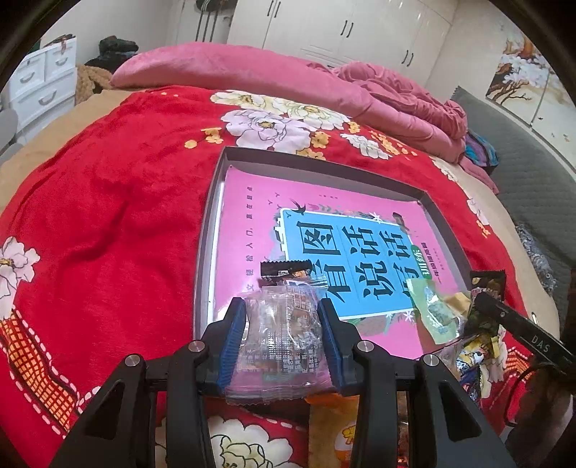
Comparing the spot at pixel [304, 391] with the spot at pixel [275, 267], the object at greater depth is the spot at pixel [275, 267].
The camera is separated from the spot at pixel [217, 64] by 16 inches.
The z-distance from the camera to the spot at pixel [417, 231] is 10 inches.
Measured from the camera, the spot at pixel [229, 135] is 11 inches away.
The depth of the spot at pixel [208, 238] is 6 inches.
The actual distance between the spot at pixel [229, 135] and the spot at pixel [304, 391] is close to 12 inches.
